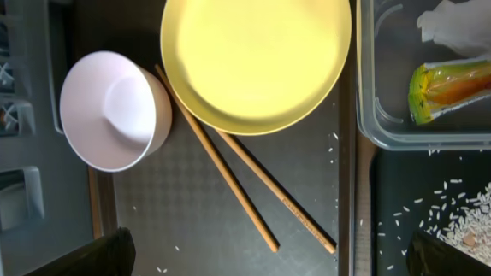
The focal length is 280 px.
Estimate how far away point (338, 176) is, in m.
0.270
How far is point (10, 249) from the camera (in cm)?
27.9
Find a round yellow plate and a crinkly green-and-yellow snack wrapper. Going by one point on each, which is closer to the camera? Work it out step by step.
Round yellow plate: pixel (255, 51), depth ≈ 27.3 cm
Crinkly green-and-yellow snack wrapper: pixel (451, 84), depth ≈ 21.8 cm
Depths: 21.8 < 27.3
Closer to the camera: crinkly green-and-yellow snack wrapper
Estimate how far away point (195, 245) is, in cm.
32.3
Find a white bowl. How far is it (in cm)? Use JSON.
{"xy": [116, 114], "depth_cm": 32.7}
